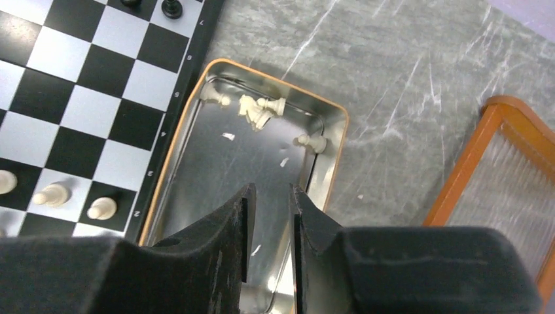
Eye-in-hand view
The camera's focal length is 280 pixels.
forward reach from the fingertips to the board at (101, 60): 10.8 centimetres.
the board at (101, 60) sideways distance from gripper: 13.0 centimetres to the left.
